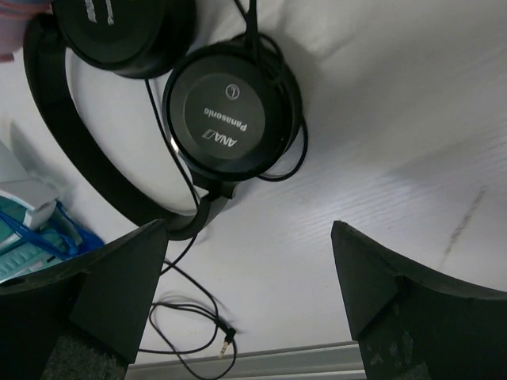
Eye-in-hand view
The distance separating the headphones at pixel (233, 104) from the fingertips is 5.8 centimetres.
With the gripper as reference, the earcup at pixel (135, 39) sits to the left.
